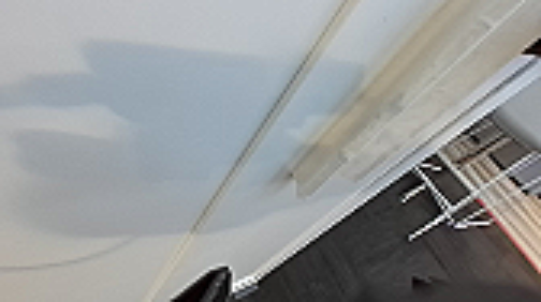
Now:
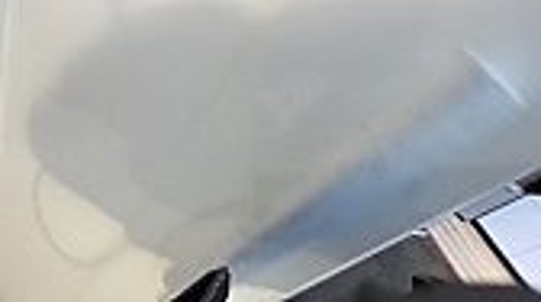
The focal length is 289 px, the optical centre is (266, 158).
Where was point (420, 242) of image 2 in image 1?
[484, 230]
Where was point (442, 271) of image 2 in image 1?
[516, 265]
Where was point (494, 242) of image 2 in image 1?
out of view
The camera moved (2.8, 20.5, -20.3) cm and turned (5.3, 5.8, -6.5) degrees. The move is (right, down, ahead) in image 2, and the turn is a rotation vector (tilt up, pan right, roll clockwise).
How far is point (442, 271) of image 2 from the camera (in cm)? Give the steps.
Same point in image 1: (516, 265)
Lens distortion: small
Without the rotation = (516, 265) rotated by (-5.3, -5.8, 6.5) degrees = (464, 312)
Disparity in y = 312 - 271 = 41 px
Pixels from centre = 312 - 158 = 154 px
Depth = (focal length * move down - pixels from centre * move ahead) / disparity = (289 * 20.5 - 154 * (-20.3)) / 41 = (5924.5 - (-3126.2)) / 41 = 9050.7 / 41 = 220.7 cm
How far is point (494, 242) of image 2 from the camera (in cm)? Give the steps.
Same point in image 1: out of view, so can't triangulate
Depth by eye ~ 307.5 cm
